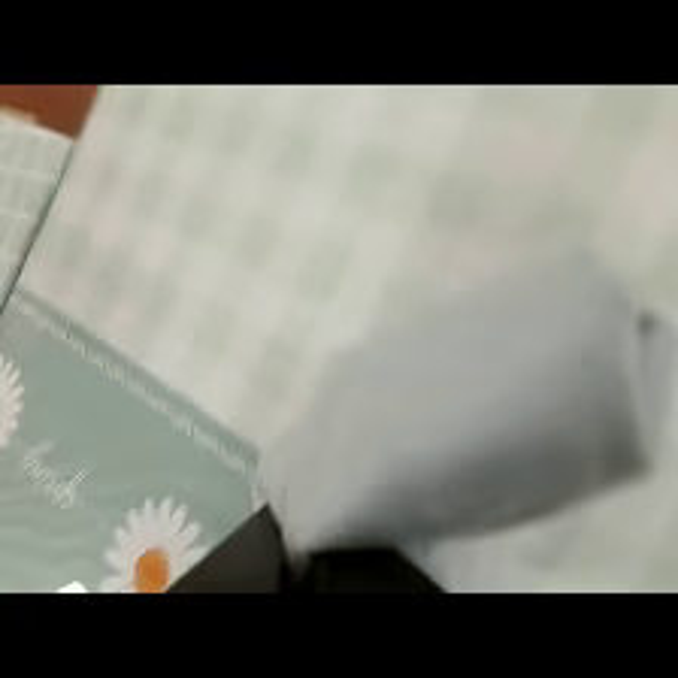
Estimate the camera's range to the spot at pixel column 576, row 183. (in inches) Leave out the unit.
17.8

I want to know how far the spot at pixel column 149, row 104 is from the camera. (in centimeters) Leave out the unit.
73.5

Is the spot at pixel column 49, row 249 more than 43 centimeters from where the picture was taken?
Yes.

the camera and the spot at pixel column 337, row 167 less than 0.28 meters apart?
No.

